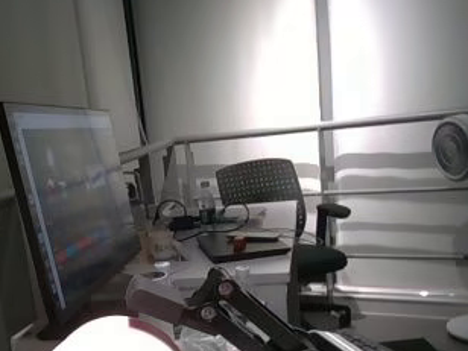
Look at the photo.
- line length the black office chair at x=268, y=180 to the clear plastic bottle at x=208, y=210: 850mm
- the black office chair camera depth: 2842mm
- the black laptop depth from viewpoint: 1702mm
